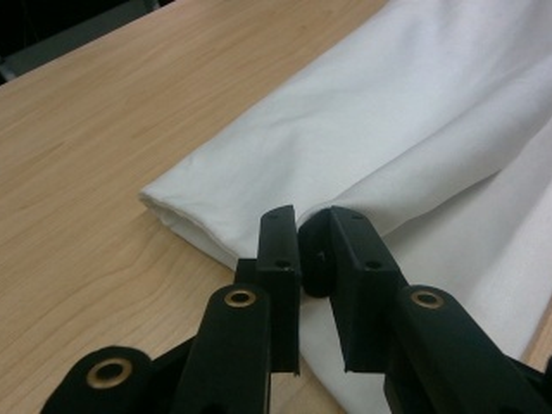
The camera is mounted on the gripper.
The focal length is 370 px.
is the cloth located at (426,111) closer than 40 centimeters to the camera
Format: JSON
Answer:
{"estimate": true}
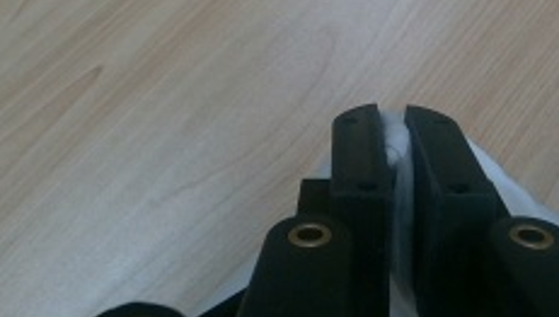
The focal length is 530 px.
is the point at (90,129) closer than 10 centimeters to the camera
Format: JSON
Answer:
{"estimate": false}
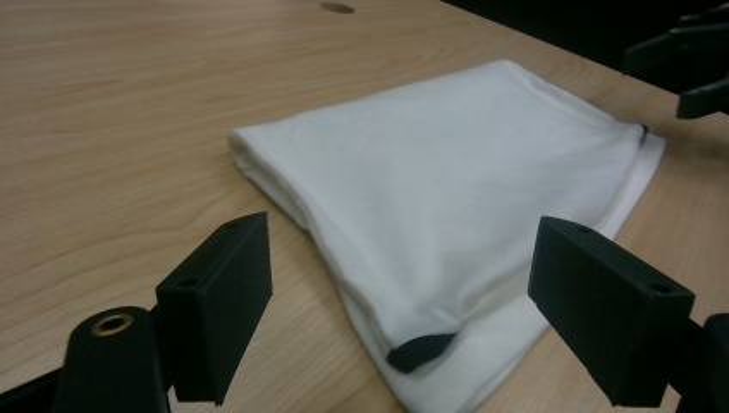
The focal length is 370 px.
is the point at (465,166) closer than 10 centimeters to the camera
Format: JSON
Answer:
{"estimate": false}
